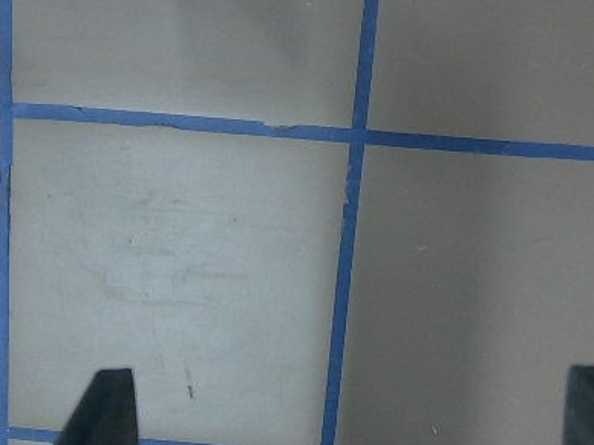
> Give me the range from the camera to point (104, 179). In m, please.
It's about 0.492 m away.
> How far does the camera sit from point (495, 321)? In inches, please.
Its depth is about 19.9 in.
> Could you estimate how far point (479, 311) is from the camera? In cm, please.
50.4 cm, roughly.
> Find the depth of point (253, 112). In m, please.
That's 0.480 m.
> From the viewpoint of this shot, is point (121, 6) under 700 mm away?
yes
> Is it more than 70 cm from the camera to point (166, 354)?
no
